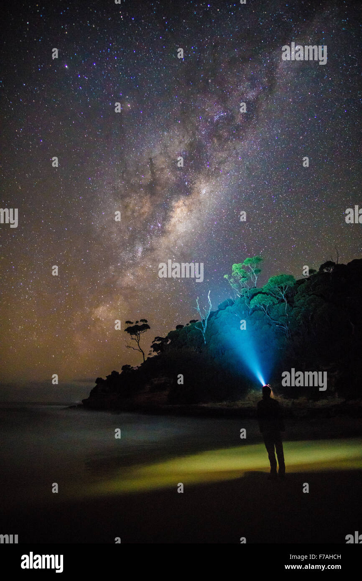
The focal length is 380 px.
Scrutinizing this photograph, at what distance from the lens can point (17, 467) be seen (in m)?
12.4

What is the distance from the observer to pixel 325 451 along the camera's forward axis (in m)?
10.9

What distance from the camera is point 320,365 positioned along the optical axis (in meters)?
29.2

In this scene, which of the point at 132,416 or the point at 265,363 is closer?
the point at 265,363

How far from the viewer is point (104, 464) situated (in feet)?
39.4

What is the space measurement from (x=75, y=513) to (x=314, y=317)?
24.9 metres

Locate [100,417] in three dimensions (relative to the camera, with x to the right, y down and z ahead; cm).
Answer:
(-848, 1342, 3959)

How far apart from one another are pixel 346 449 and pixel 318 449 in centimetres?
79

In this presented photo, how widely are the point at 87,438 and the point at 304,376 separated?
734 inches

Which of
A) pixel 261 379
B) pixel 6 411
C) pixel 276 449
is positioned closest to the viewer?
pixel 276 449

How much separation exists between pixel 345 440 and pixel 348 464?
465 cm

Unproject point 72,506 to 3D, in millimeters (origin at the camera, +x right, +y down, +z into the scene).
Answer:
(-2006, 4009, 6973)

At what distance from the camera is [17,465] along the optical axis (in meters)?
12.9

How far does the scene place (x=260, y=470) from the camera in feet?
28.1

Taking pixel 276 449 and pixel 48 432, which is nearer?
pixel 276 449

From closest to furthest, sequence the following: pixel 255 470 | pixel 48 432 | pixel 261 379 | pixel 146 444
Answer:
pixel 255 470
pixel 146 444
pixel 48 432
pixel 261 379

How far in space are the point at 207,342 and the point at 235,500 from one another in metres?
33.1

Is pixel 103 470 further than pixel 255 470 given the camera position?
Yes

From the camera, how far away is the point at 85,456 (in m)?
14.2

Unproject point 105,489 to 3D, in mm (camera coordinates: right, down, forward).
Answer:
(-1612, 4256, 8023)

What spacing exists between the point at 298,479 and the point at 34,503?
5.26m

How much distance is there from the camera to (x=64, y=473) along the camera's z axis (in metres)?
10.6

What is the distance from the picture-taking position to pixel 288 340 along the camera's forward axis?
30484 millimetres
